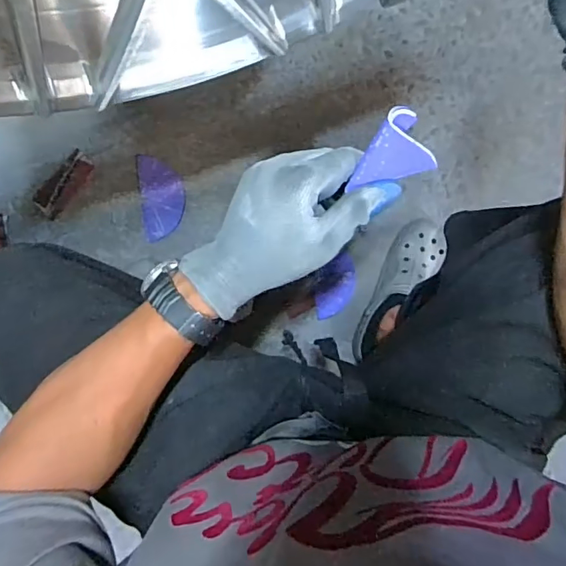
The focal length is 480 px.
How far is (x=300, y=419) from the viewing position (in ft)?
1.625

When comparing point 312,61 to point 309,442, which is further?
point 312,61

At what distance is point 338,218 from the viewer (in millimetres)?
349

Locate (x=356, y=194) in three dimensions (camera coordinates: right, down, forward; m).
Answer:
(0.053, -0.065, 0.352)

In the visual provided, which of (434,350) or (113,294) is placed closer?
(113,294)

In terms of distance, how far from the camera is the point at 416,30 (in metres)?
0.856

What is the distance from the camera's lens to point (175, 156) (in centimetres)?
83.2

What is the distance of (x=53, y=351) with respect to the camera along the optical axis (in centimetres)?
38.0

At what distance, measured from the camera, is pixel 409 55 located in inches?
33.72

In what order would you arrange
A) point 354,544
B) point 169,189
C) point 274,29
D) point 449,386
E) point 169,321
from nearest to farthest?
1. point 354,544
2. point 169,321
3. point 274,29
4. point 449,386
5. point 169,189

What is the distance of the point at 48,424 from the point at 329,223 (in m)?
0.252

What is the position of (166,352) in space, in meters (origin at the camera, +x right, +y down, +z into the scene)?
(-0.087, 0.052, 0.361)

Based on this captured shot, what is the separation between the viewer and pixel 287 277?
355 millimetres

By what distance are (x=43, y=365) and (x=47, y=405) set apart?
3.7cm

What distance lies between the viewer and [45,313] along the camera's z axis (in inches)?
15.05

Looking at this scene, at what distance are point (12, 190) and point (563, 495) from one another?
2.790 feet

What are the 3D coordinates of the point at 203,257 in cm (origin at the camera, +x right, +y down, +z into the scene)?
(-6.0, -2.0, 36.6)

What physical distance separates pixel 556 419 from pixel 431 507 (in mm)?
168

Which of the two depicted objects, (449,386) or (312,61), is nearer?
(449,386)

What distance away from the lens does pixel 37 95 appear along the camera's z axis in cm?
35.1

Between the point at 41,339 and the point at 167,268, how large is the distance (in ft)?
0.376

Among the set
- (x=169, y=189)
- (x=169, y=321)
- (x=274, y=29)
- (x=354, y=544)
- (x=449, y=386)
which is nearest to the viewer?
(x=354, y=544)

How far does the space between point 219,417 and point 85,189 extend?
1.712ft
